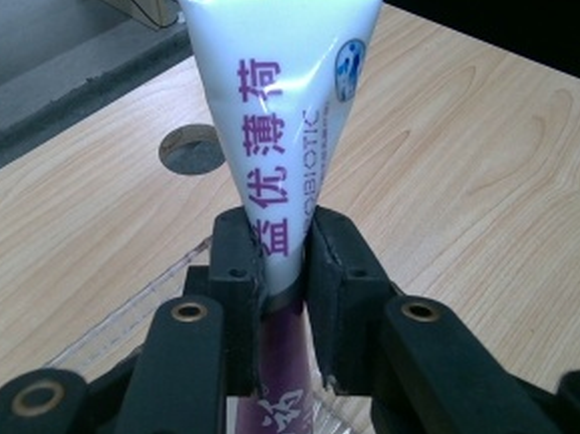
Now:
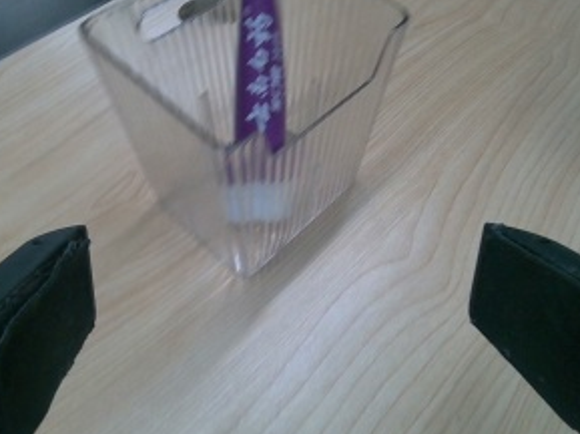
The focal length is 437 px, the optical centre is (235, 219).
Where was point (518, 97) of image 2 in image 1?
out of view
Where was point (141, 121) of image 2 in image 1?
out of view
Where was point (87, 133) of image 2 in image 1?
[23, 359]
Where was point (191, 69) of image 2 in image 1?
hidden
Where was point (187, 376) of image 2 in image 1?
out of view
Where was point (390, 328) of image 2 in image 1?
out of view
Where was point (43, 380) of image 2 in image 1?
on the gripper
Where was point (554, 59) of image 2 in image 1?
out of view
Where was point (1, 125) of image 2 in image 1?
out of view
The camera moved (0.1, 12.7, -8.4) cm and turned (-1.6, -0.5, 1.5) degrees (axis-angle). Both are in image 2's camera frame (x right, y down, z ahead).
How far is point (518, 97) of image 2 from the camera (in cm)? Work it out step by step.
In image 1: out of view, so can't triangulate
Estimated depth ≈ 29.7 cm
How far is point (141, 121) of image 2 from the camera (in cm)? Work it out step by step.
In image 1: out of view, so can't triangulate
Estimated depth ≈ 18.9 cm
